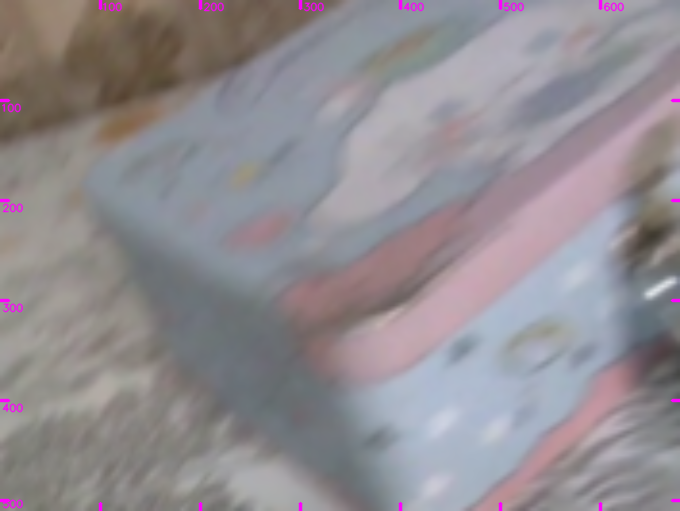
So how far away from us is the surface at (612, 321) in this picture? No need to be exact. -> ~229 millimeters.
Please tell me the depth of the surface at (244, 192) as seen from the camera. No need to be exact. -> ~229 millimeters.
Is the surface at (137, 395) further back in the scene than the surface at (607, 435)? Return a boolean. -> True
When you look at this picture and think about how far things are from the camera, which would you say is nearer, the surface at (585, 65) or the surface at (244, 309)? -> The surface at (244, 309).
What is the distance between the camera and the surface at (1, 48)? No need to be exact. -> ~493 millimeters.
